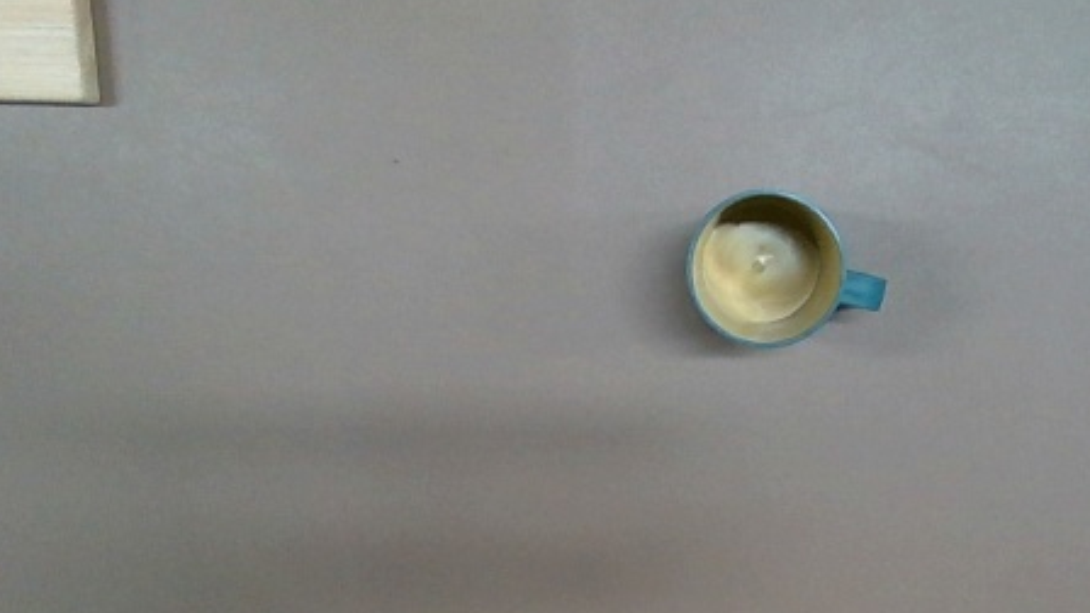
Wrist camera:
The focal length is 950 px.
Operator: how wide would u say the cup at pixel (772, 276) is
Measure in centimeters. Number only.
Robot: 9.7
